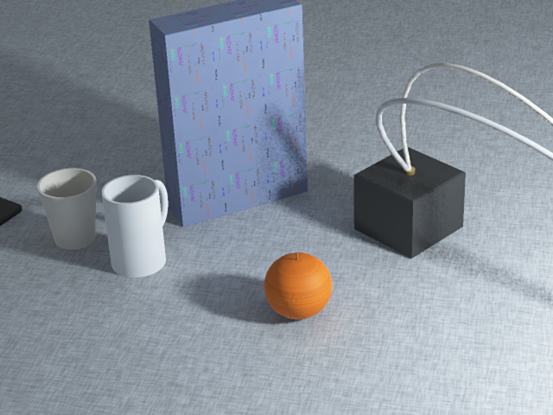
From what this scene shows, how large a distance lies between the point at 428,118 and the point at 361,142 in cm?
12.5

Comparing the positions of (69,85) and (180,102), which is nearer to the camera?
(180,102)

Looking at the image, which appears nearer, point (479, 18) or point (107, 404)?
point (107, 404)

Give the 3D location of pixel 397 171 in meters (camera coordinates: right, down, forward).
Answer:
(0.155, -0.046, 1.590)

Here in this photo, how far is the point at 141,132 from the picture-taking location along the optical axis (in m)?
1.889

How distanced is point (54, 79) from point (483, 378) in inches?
39.22

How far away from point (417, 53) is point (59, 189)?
28.97 inches

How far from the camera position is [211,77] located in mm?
1566

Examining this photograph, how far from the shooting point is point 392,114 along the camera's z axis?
1.907 m

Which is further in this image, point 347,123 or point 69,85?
point 69,85

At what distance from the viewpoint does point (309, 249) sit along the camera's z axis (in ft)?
5.253

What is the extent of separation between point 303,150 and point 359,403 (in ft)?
1.482

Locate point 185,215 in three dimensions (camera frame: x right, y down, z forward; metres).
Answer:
(-0.122, 0.011, 1.650)

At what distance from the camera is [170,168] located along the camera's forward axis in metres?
1.638

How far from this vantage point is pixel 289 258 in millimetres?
1456

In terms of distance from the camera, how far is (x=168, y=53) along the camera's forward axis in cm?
152.3

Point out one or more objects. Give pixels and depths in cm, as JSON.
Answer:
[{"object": "mug", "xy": [136, 224], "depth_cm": 152.2}]

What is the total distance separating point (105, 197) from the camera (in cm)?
152.0
